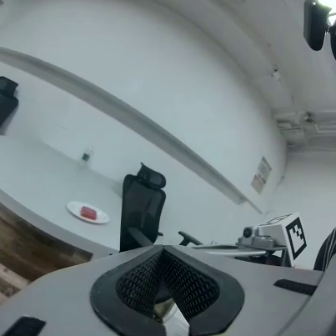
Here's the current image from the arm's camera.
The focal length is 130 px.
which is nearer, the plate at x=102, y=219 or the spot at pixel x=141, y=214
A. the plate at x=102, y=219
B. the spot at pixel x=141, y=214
A
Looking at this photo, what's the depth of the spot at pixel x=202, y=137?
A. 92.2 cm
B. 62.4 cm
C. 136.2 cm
C
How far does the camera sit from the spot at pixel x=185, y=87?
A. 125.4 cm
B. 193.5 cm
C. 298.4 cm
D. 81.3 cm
A
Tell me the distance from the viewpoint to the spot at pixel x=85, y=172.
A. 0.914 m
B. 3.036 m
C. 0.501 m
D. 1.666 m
A
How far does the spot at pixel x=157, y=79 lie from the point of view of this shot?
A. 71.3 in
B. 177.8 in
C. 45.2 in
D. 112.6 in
C
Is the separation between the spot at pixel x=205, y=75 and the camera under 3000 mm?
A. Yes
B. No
A
